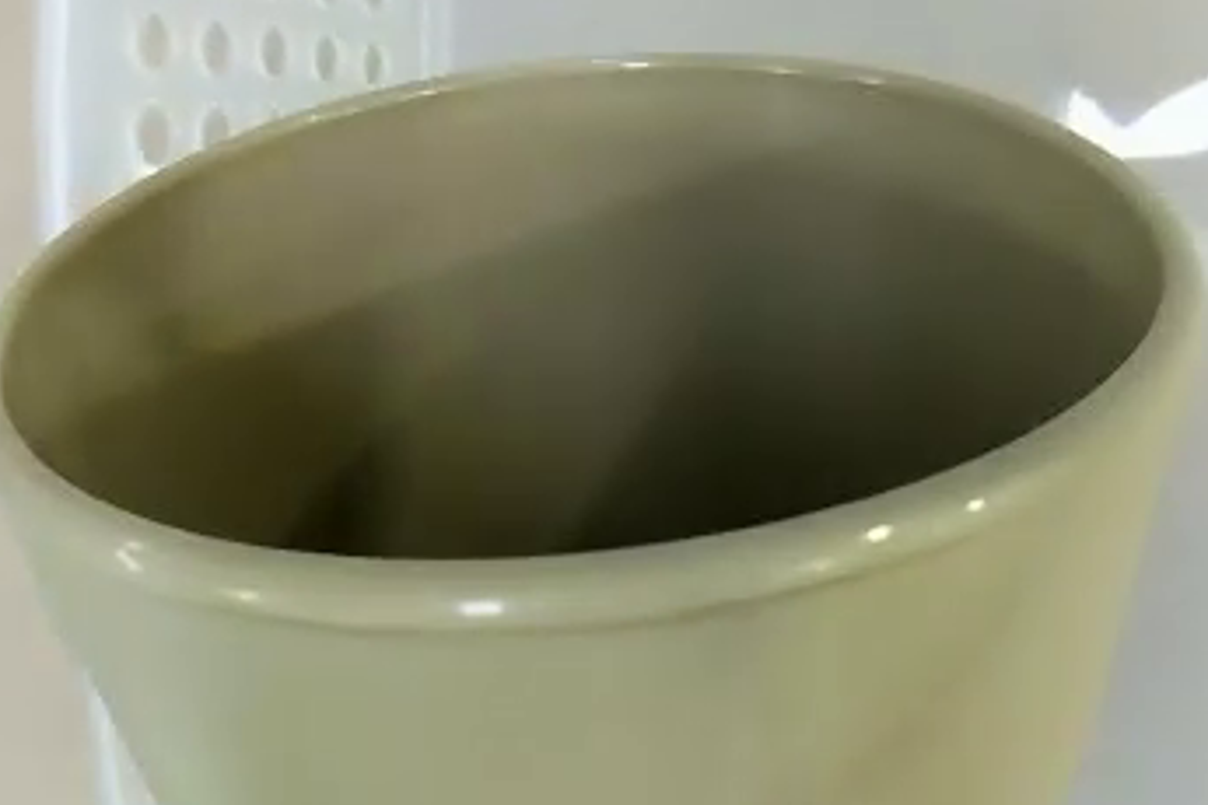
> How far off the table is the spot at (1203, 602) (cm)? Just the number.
0.0
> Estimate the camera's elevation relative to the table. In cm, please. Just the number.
22.7
